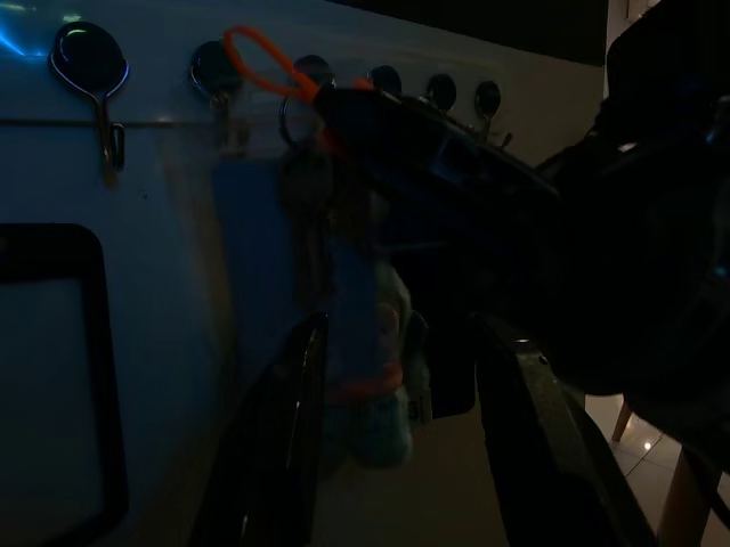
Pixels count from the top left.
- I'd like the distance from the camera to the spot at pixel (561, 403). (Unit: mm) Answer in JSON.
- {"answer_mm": 77}
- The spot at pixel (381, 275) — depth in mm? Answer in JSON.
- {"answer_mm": 163}
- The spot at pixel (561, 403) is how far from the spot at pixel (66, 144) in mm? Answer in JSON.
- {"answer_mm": 156}
